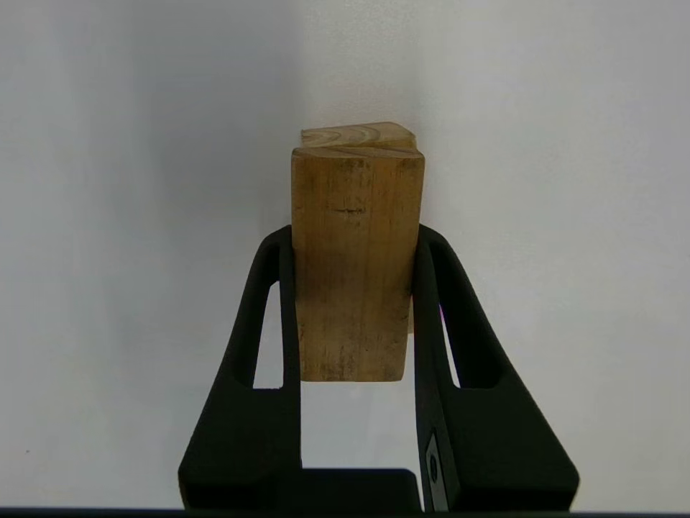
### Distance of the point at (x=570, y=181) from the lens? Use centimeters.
19 centimeters

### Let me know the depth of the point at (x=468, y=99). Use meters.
0.17 meters

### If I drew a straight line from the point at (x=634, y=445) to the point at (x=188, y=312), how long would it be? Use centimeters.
25 centimeters

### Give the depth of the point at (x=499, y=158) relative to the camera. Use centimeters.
18 centimeters

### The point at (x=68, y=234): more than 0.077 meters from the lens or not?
yes

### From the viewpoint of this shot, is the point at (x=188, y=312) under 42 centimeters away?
yes

